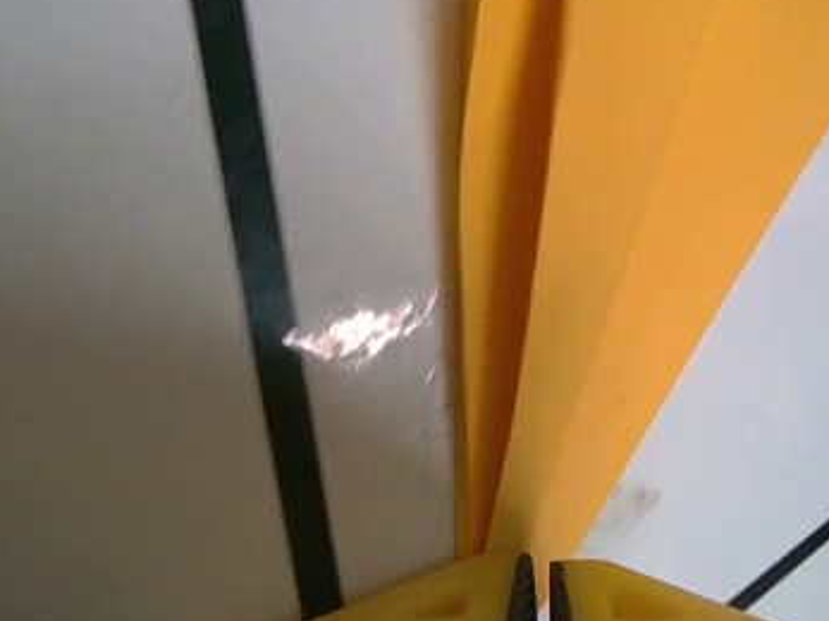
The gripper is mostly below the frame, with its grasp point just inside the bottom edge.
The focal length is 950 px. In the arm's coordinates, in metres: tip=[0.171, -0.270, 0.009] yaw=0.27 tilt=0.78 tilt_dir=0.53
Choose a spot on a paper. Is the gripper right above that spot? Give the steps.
Paper: pixel (722, 37)
Where the gripper would land: (515, 584)
Offset right in the image ≈ 0.029 m
Offset up in the image ≈ 0.053 m
Image right, in the arm's axes = (cos(yaw), sin(yaw)) = (cos(0.27), sin(0.27)) = (0.964, 0.267)
Image up, in the arm's axes = (-sin(yaw), cos(yaw)) = (-0.267, 0.964)
Move = offset right * image right + offset up * image up = 0.029 * (0.964, 0.267) + 0.053 * (-0.267, 0.964) = (0.014, 0.059) m
Goal = tip + move = (0.171, -0.270) + (0.014, 0.059) = (0.185, -0.211) m
Length of the move = sqrt(0.014^2 + 0.059^2) = 0.061 m
Lined up (within 0.02 m)? 0.061 >= 0.02, so no
